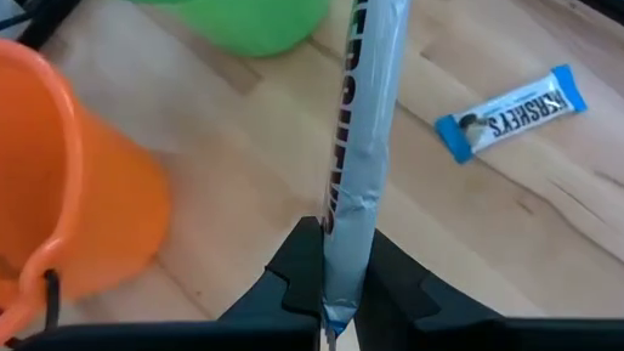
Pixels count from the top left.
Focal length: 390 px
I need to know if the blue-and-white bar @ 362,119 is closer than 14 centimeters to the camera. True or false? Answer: true
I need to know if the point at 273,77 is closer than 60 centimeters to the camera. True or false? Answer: true
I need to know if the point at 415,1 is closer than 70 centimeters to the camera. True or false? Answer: true
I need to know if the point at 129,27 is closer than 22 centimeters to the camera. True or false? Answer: false
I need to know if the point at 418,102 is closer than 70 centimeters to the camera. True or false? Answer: true
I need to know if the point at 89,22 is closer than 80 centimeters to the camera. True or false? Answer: true
